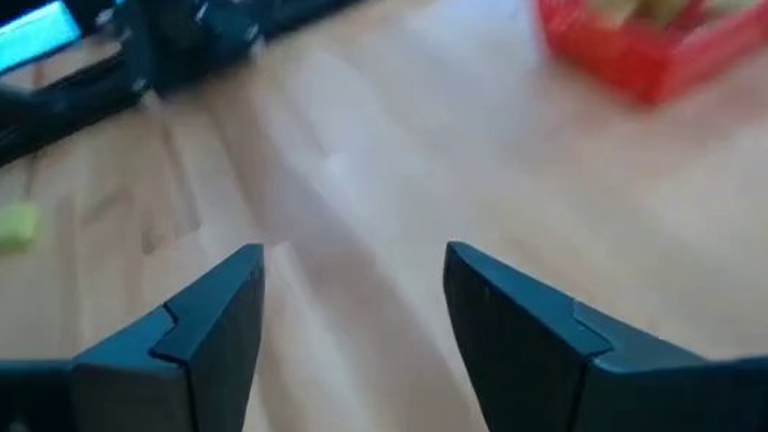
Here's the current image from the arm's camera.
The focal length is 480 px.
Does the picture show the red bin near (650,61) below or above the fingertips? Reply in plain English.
In the picture, the red bin near (650,61) is above the fingertips.
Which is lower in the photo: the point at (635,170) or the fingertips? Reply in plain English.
In the photo, the fingertips appear lower than the point at (635,170).
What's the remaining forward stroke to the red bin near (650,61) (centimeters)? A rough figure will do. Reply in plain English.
Close to 17 cm.
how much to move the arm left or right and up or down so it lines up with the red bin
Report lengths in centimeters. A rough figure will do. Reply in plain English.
18 cm to the right and 3 cm up should do it.
